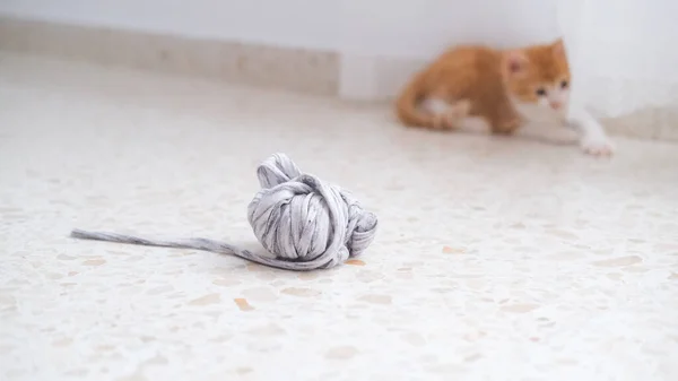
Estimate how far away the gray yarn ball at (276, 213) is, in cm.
86.6
